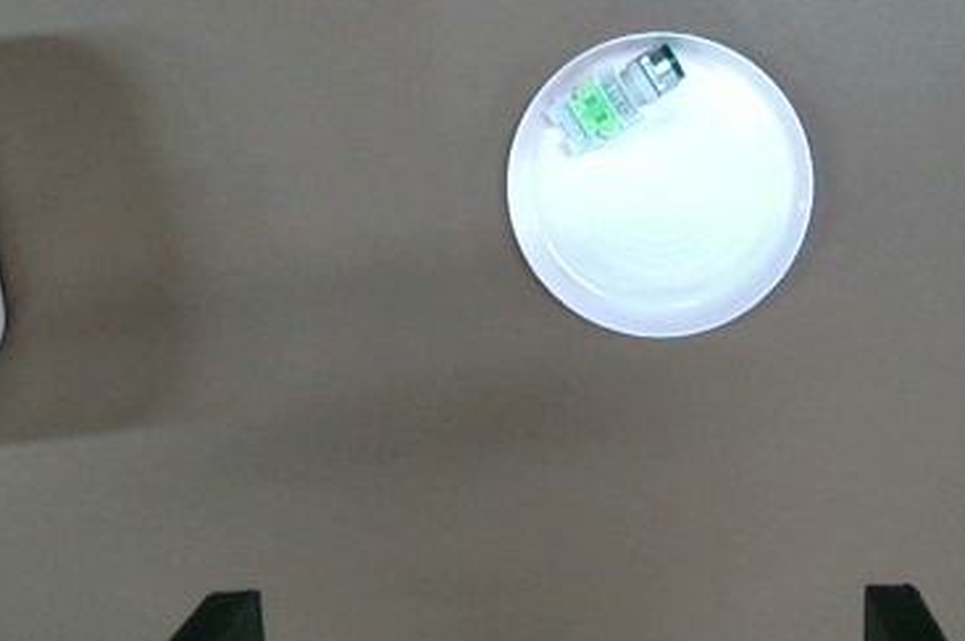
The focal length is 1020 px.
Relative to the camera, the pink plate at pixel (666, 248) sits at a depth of 63.4 cm.
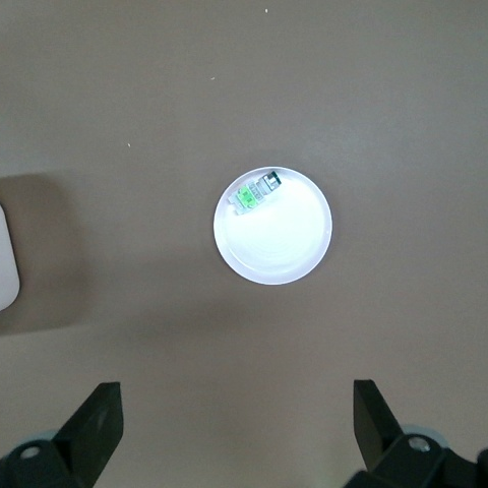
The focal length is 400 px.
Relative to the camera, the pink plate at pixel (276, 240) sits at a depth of 63.2 cm.
